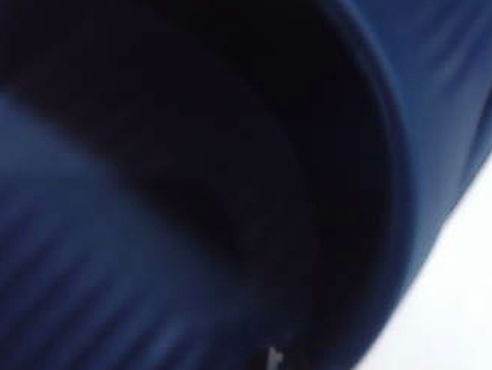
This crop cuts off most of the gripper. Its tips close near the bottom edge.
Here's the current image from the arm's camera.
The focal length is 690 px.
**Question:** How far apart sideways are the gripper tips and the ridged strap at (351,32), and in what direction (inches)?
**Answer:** right: 0.4 in

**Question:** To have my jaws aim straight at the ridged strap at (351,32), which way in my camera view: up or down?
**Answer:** up

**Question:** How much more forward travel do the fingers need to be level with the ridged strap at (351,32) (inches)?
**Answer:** around 1.5 in

